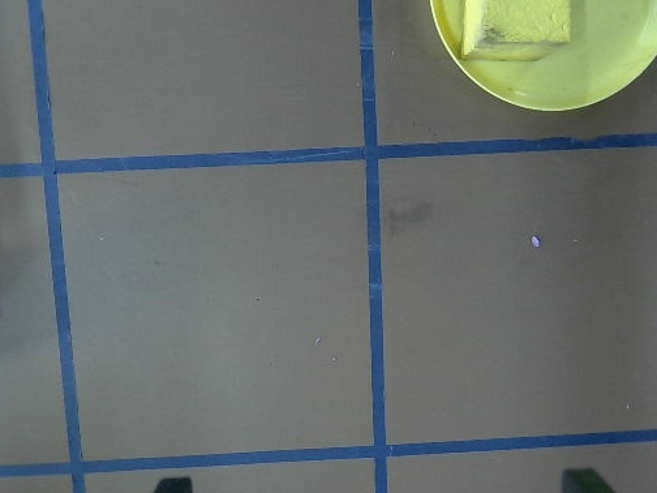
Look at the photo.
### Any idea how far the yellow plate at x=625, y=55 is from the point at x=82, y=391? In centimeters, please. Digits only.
49.0

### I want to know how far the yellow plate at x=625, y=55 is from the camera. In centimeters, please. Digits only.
45.1

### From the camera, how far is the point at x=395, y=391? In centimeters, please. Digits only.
48.2

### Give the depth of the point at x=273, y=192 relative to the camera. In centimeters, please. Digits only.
46.3

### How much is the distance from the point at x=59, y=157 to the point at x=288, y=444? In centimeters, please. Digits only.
28.6

